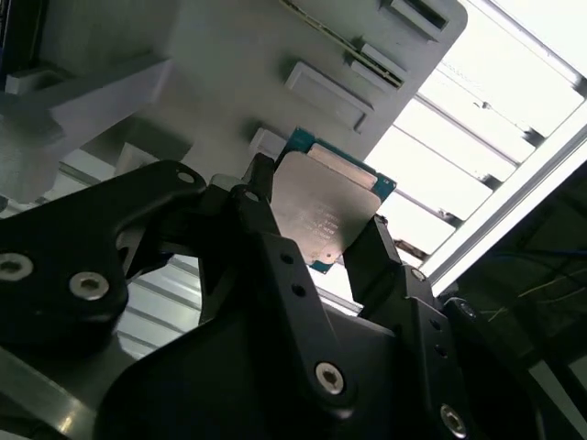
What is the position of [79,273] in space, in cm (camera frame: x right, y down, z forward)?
(-3.7, 1.0, 6.2)

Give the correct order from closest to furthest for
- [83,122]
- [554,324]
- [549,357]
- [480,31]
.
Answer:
[83,122], [480,31], [549,357], [554,324]

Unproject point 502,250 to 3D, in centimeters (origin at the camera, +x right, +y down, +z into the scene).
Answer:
(70.7, 11.0, 121.2)

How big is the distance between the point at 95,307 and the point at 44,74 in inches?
8.90

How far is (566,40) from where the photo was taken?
0.221 meters

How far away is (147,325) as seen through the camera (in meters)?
0.363

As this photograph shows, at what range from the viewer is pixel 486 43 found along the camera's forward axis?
222 millimetres

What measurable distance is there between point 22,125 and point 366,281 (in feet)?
0.410

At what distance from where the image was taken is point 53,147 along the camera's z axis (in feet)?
0.391

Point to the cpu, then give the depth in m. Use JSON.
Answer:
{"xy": [326, 211], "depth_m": 0.141}

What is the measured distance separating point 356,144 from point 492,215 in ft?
0.417

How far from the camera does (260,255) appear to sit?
0.272ft

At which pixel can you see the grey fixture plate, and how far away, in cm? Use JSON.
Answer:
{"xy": [230, 64], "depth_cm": 22.7}

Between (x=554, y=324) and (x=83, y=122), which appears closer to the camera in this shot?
(x=83, y=122)

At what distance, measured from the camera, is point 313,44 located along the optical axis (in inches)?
8.62

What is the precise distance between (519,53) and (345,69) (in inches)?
4.33

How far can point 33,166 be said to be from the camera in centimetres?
11.7

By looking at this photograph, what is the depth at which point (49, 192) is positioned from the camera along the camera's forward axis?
11.26 inches

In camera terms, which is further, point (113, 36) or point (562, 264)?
point (562, 264)
